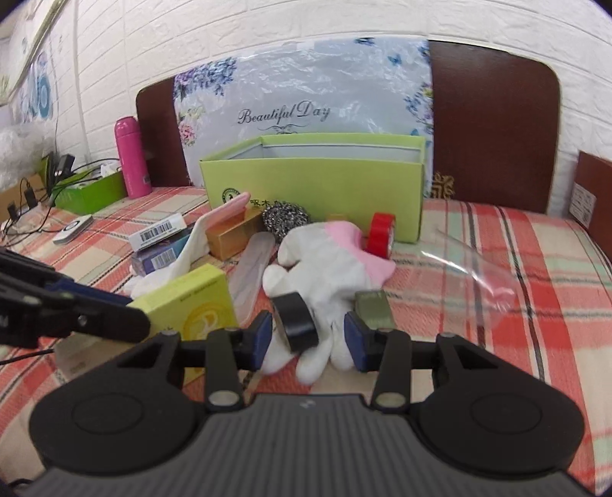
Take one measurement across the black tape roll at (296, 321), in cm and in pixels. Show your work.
Actual size ≈ 4.1 cm
Opposite edges: (281, 295), (309, 348)
Apparent size = √((309 − 281)² + (348 − 295)²) = 60 px
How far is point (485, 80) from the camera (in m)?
0.293
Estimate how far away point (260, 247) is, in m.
0.304
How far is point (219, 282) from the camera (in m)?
0.169
